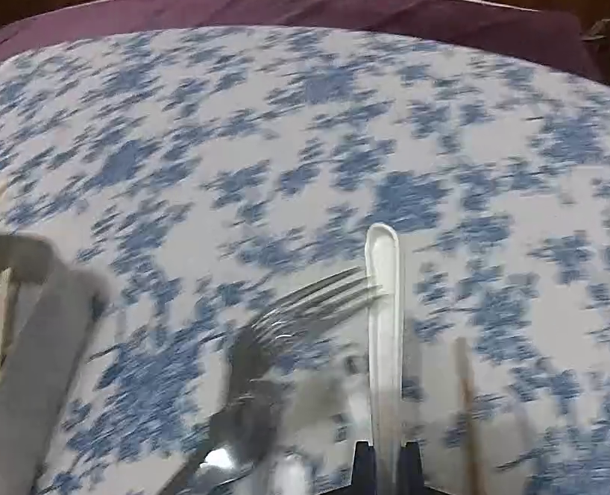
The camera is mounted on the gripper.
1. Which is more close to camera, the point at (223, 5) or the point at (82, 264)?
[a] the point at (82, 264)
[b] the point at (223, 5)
[a] the point at (82, 264)
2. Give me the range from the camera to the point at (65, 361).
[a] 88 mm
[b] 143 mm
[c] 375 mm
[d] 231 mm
[d] 231 mm
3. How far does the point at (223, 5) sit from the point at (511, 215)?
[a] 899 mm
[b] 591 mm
[a] 899 mm
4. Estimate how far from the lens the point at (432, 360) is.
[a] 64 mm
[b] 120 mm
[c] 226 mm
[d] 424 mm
[c] 226 mm
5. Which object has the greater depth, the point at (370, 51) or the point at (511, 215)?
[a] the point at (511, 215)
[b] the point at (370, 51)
[b] the point at (370, 51)
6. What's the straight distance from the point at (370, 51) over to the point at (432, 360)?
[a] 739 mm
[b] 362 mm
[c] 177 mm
[b] 362 mm
